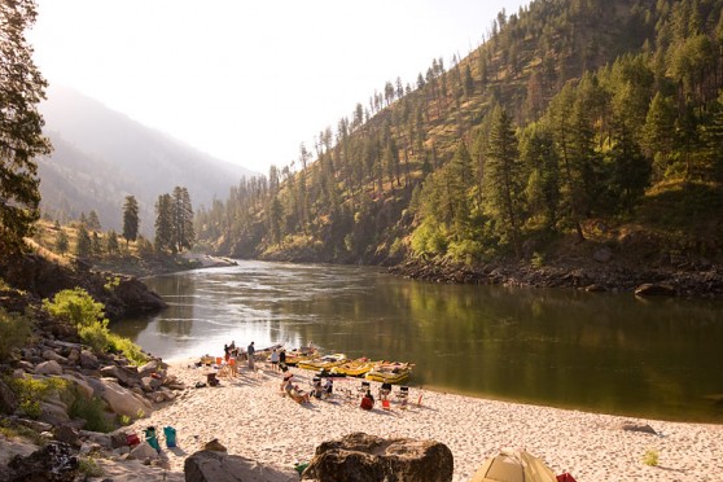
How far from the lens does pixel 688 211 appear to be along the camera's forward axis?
6578cm

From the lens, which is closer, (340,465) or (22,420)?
(340,465)

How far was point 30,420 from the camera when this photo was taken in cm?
1262

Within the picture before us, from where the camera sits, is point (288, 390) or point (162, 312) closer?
point (288, 390)

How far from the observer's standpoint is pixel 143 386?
24256 millimetres

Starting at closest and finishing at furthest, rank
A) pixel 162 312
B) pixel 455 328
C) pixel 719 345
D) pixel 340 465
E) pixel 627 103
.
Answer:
pixel 340 465
pixel 719 345
pixel 455 328
pixel 162 312
pixel 627 103

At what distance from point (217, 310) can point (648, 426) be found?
159 feet

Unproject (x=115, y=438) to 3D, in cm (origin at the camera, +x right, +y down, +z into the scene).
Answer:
(-732, 590, 1458)

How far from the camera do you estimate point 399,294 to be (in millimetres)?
69353

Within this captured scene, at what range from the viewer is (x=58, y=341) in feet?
78.6

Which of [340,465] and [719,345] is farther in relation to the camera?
[719,345]

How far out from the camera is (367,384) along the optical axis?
27638 millimetres

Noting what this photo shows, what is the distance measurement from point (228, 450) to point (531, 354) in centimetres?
2611

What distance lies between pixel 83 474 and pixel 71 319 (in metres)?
24.1

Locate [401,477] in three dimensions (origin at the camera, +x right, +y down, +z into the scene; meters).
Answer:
(0.55, 3.32, 6.84)

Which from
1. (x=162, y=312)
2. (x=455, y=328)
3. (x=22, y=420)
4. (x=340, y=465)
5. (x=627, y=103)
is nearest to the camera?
(x=340, y=465)

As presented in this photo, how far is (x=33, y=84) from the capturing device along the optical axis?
74.8 feet

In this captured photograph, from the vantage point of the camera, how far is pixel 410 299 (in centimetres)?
6466

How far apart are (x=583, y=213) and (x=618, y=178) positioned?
6.92m

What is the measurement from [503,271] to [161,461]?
7052 cm

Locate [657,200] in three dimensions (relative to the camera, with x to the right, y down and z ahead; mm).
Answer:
(41902, -5720, 70154)

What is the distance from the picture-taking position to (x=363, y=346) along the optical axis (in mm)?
40717

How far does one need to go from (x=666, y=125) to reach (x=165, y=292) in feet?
254
